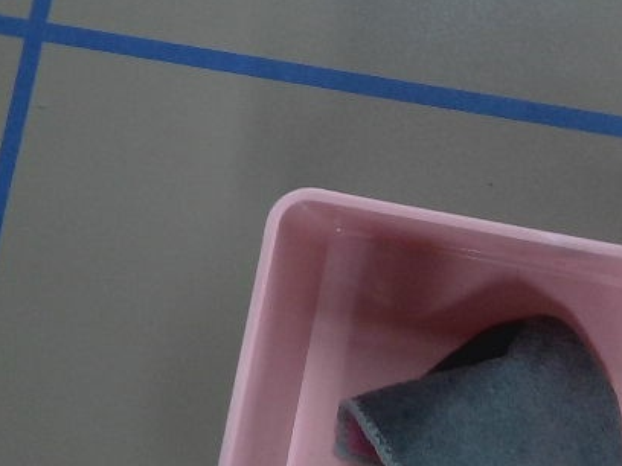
[request] Looking at this photo, what's the depth of point (555,84)?
[reply] 0.335 metres
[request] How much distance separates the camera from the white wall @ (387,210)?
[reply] I can't spot any white wall.
[request] cloth visible? Write 1 for yes and 0 for no.
[reply] 1
